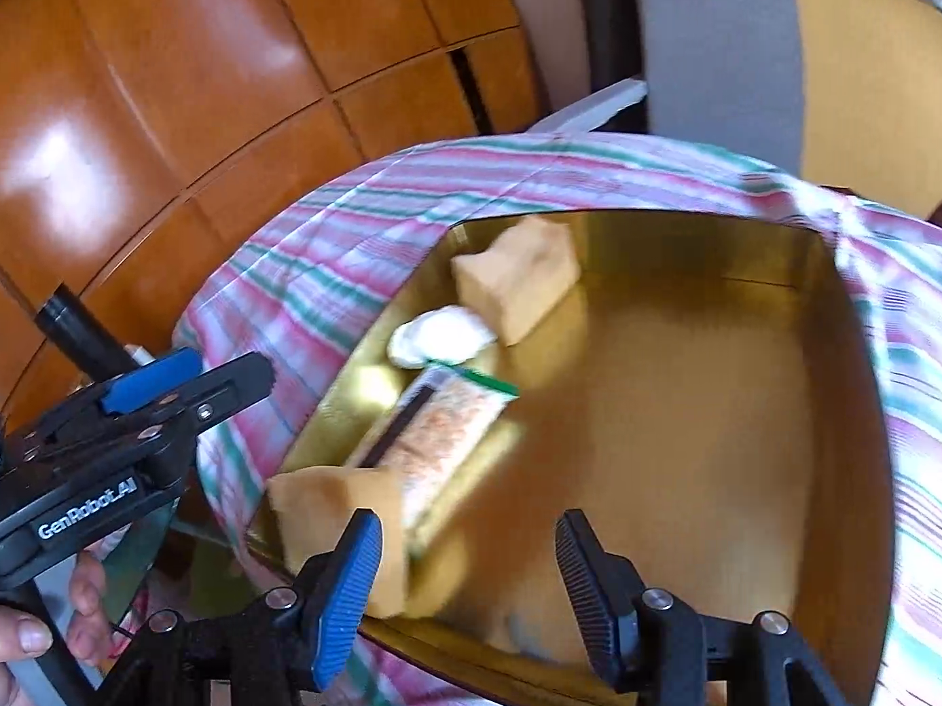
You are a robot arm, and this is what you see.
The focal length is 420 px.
How far does the yellow sponge at (x=512, y=285) lie from the point of view of this shot, in millimeters? No need to be exact. Answer in JSON. -> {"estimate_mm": 249}
need width of the yellow sponge at (x=512, y=285)
Report lengths in millimeters. No need to be exact. Answer in JSON. -> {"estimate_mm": 60}
